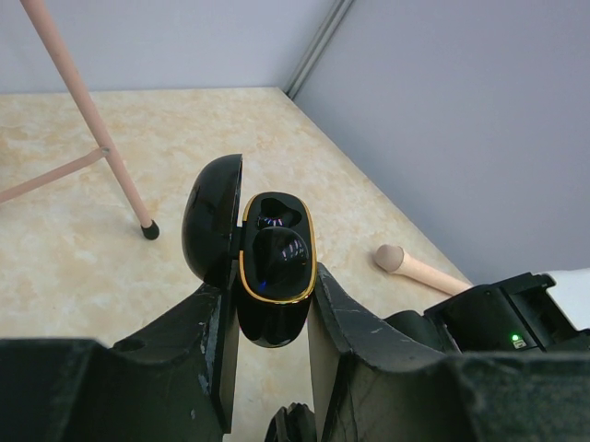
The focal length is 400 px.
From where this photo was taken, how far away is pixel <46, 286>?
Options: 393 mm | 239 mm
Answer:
393 mm
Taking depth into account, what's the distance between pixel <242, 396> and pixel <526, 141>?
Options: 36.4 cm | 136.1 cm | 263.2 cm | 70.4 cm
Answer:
70.4 cm
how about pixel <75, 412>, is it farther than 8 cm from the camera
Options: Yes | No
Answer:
No
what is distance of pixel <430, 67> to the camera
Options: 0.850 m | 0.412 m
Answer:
0.850 m
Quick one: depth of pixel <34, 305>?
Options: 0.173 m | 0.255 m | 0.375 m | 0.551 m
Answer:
0.375 m
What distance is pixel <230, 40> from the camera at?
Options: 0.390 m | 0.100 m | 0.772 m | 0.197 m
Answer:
0.772 m
